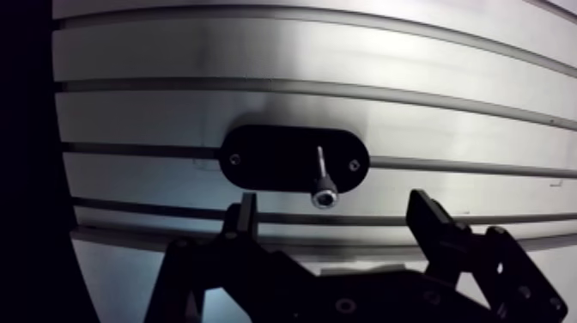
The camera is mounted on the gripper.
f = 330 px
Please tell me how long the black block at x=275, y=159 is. 10.6 centimeters.
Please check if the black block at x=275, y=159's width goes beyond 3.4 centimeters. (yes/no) Yes.
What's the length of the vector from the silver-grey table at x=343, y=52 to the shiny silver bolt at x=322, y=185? 9.0 centimeters.
